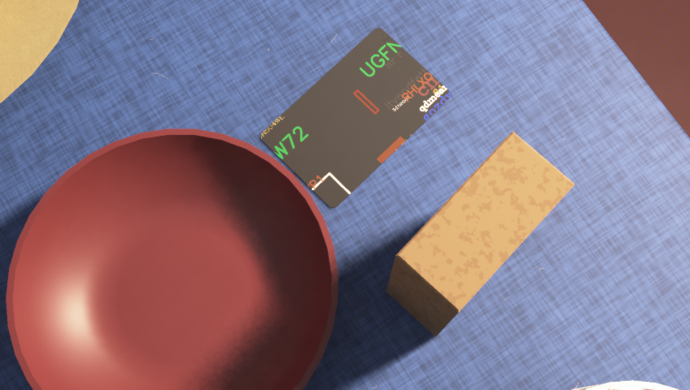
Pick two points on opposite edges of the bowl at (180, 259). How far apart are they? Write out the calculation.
Physical size ~ 14.6 cm
Edge pixels: (12, 259), (335, 259)
Size in pixels = 335 - 12 = 323 px
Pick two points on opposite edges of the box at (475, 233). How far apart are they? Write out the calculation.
Physical size ~ 3.2 cm
Edge pixels: (444, 204), (505, 260)
Size in pixels = sqrt((505 - 444)**2 + (260 - 204)**2) = 83 px
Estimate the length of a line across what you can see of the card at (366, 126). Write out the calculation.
Physical size ~ 5.4 cm
Edge pixels: (320, 78), (392, 153)
Size in pixels = sqrt((392 - 320)**2 + (153 - 78)**2) = 104 px
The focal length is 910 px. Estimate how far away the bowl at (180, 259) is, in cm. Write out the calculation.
Depth = focal length * physical size / size in pixels = 910 * 14.6 / 323 = 41.1 cm
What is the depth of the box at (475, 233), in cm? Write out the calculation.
Depth = focal length * physical size / size in pixels = 910 * 3.2 / 83 = 35.1 cm
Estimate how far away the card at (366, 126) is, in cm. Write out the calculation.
Depth = focal length * physical size / size in pixels = 910 * 5.4 / 104 = 47.2 cm
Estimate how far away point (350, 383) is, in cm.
43.0
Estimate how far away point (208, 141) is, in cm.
42.9
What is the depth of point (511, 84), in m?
0.468
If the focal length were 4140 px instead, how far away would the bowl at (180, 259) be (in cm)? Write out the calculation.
Depth = focal length * physical size / size in pixels = 4140 * 14.6 / 323 = 187.1 cm
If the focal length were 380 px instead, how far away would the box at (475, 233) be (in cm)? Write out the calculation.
Depth = focal length * physical size / size in pixels = 380 * 3.2 / 83 = 14.7 cm
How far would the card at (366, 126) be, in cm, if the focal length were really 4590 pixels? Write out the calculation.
Depth = focal length * physical size / size in pixels = 4590 * 5.4 / 104 = 238.3 cm
